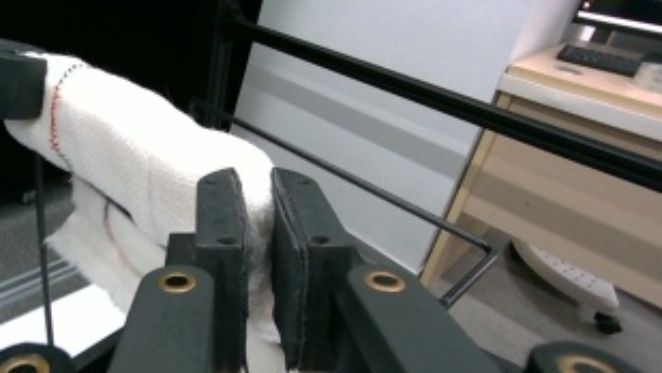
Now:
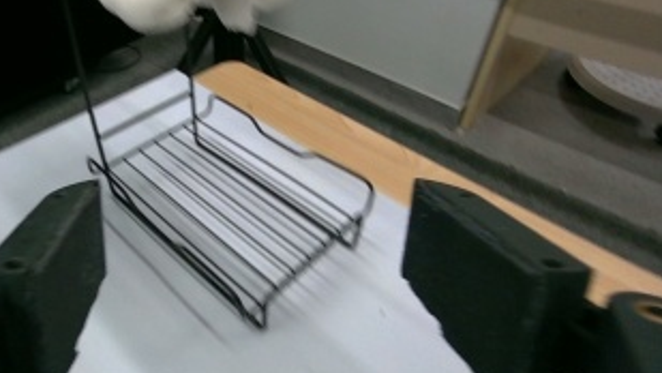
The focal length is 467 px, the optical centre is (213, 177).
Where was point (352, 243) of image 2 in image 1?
out of view
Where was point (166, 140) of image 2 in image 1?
hidden
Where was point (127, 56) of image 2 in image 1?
hidden
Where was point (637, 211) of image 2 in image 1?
out of view
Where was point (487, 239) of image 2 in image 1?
on the gripper
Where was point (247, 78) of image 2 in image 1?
hidden
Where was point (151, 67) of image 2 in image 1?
hidden
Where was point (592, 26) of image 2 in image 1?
[539, 219]
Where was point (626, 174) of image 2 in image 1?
hidden
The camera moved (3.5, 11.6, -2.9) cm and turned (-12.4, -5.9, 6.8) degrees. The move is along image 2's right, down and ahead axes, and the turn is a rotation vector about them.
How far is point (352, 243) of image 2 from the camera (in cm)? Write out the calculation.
In image 1: out of view, so can't triangulate
Depth by eye ≈ 37.4 cm
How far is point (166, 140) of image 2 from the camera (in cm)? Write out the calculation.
In image 1: hidden, so can't triangulate
Depth by eye ≈ 49.5 cm
